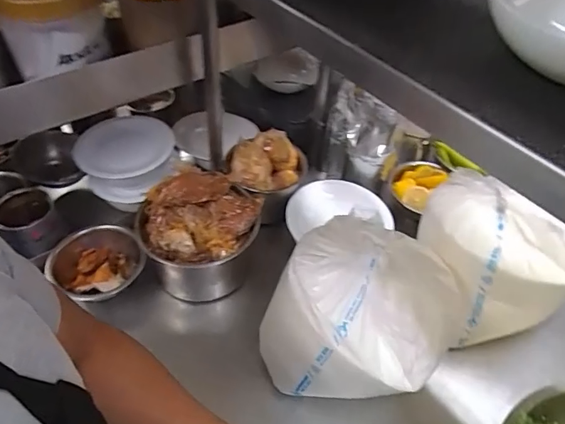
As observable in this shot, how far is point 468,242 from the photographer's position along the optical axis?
0.623 m

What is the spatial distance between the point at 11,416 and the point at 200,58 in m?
0.589

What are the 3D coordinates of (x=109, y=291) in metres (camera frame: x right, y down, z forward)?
(-0.279, 0.128, 0.693)

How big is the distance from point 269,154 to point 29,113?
1.303ft

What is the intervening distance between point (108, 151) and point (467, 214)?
66.1 cm

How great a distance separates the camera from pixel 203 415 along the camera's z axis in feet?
1.380

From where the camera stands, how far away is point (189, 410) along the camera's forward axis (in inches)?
16.39

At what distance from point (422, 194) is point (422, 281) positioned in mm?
353

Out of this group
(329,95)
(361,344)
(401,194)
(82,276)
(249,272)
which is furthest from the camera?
(329,95)

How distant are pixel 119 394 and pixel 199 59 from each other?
0.504 meters

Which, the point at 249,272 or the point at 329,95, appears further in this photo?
the point at 329,95

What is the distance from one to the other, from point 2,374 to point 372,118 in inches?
28.06

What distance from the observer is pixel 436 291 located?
1.813 feet

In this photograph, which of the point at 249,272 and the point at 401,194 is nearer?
the point at 249,272

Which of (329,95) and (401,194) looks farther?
(329,95)

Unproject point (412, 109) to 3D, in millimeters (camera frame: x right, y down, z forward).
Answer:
(104, -82, 351)

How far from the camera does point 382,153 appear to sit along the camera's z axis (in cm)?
81.6

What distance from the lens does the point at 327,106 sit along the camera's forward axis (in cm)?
102.8

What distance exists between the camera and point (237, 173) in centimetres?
79.1

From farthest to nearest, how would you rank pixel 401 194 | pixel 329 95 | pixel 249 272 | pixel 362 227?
pixel 329 95, pixel 401 194, pixel 249 272, pixel 362 227

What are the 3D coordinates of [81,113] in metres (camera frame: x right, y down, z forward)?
(-0.317, -0.156, 0.677)

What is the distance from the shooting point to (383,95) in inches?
14.84

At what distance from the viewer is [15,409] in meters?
0.213
